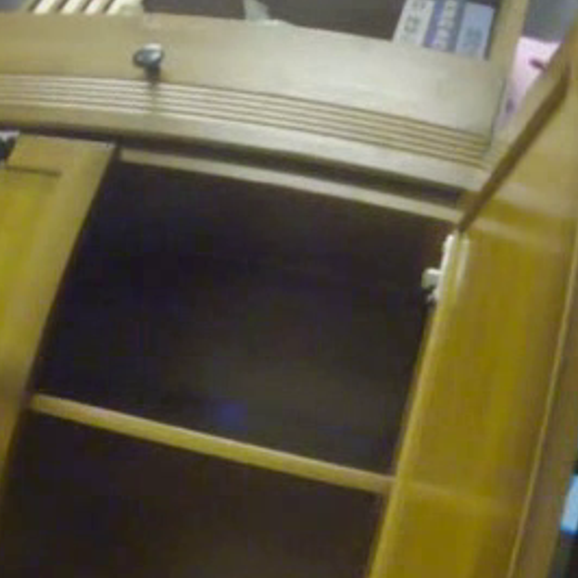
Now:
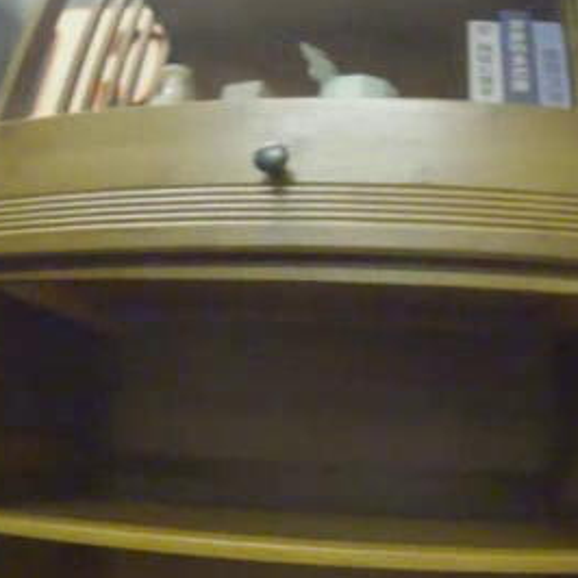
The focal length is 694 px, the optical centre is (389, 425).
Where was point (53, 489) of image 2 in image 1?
out of view
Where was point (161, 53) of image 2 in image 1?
out of view
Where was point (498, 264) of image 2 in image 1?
[326, 170]
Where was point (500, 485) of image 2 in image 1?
[338, 440]
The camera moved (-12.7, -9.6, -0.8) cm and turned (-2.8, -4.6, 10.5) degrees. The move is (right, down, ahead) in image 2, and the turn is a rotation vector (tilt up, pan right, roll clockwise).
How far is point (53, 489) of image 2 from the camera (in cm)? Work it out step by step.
Same point in image 1: out of view, so can't triangulate
Depth by eye: about 69.5 cm
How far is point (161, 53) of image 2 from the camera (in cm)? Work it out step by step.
Same point in image 1: out of view, so can't triangulate
Depth by eye: about 86.9 cm
